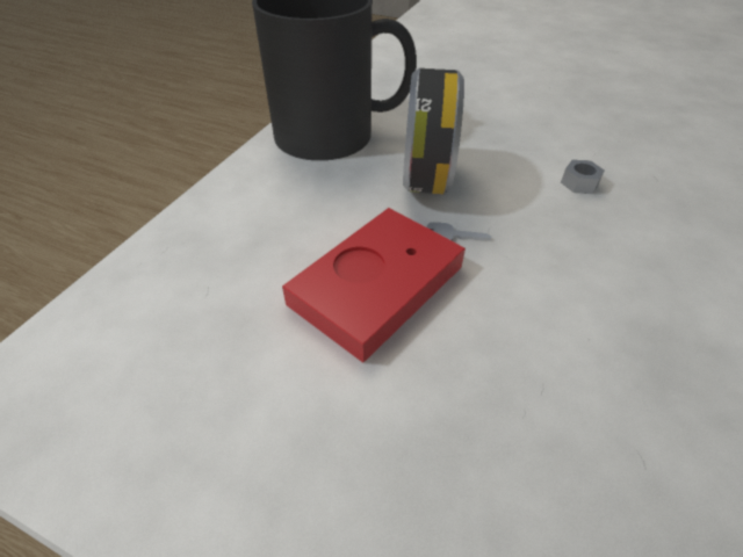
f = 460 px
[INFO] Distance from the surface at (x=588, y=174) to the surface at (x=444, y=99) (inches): 5.8
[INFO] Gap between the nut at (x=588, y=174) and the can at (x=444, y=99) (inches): 3.5
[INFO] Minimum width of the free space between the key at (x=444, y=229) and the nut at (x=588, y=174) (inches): 3.6
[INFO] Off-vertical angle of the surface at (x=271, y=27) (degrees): 0
